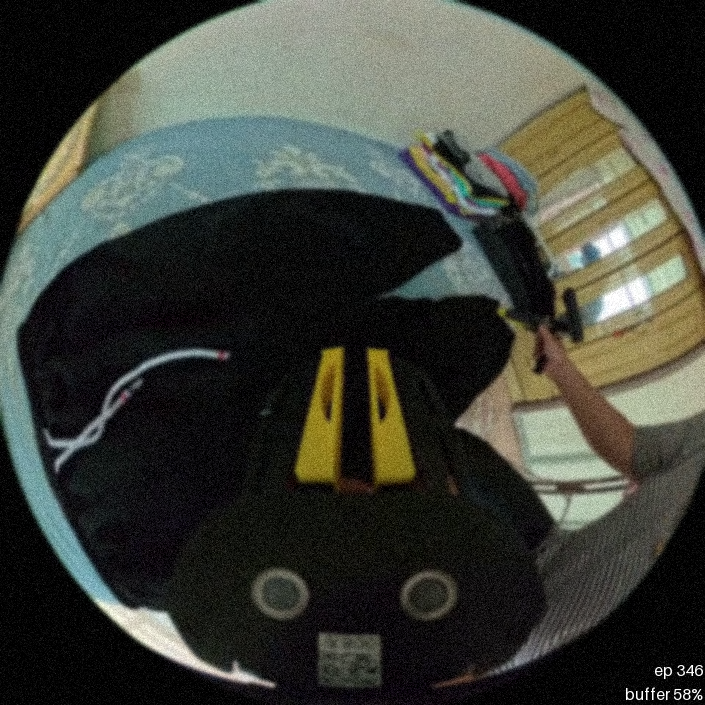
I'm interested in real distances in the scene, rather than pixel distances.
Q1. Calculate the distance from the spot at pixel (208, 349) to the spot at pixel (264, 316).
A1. 60 mm.

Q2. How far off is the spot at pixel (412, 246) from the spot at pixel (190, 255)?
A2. 344 mm.

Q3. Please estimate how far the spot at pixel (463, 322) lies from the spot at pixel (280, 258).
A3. 295 mm.

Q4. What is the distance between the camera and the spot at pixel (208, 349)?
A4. 156 mm.

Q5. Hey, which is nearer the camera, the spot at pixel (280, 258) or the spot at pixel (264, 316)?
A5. The spot at pixel (264, 316).

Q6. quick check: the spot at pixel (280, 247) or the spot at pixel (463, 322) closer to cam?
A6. The spot at pixel (280, 247).

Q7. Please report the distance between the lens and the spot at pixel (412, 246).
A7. 338 mm.

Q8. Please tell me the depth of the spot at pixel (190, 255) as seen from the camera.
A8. 161 mm.

